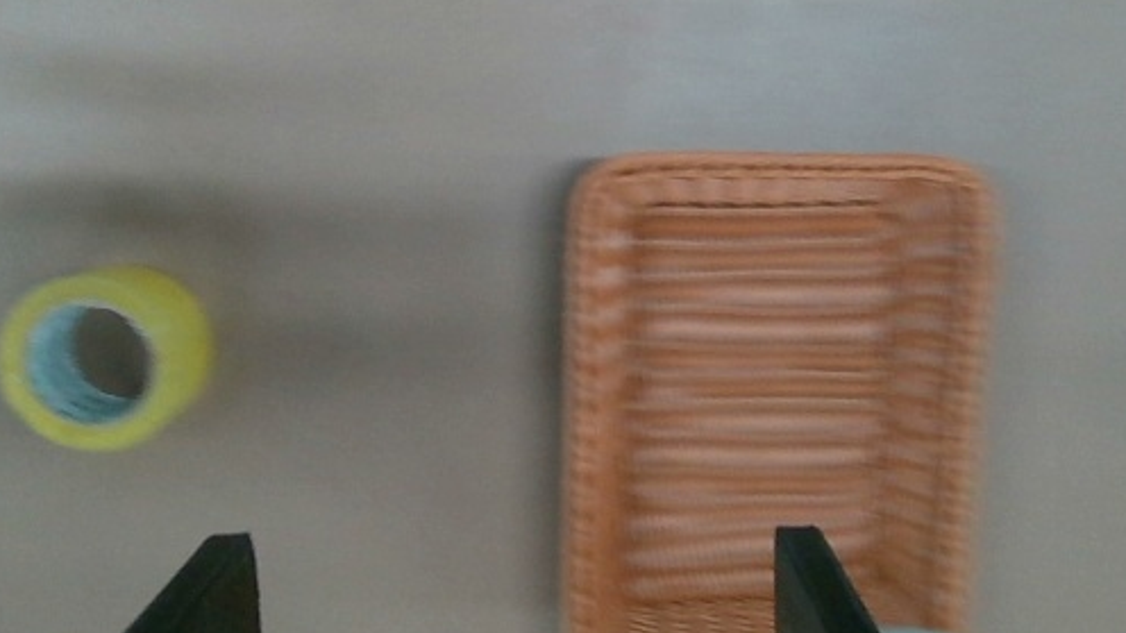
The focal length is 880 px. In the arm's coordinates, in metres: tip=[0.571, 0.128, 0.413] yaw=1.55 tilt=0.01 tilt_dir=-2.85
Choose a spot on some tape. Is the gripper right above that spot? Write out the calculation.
Tape: at (153, 352)
Spot straight below the gripper: (555, 254)
Error right in the image: about -0.239 m
Error up in the image: about -0.050 m
Image right, in the arm's axes = (cos(yaw), sin(yaw)) = (cos(1.55), sin(1.55)) = (0.021, 1.000)
Image up, in the arm's axes = (-sin(yaw), cos(yaw)) = (-1.000, 0.021)
Move = error right * image right + error up * image up = -0.239 * (0.021, 1.000) + (-0.050) * (-1.000, 0.021) = (0.045, -0.240) m
Goal = tip + move = (0.571, 0.128) + (0.045, -0.240) = (0.616, -0.112) m
Distance to move = sqrt(0.045^2 + (-0.240)^2) = 0.244 m
Lined up (within 0.02 m)? 0.244 >= 0.02, so no
